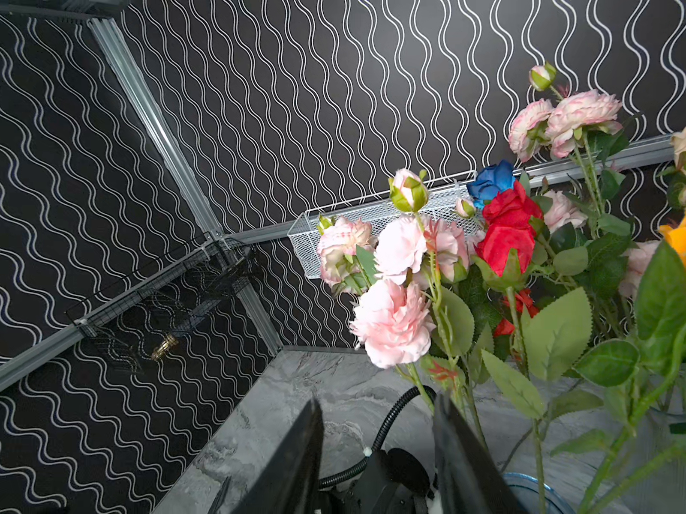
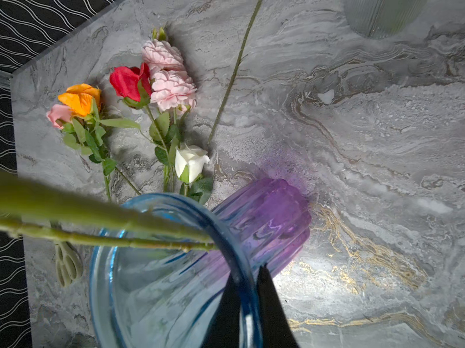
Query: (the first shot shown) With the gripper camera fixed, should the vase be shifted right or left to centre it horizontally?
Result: Left
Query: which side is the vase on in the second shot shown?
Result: Left
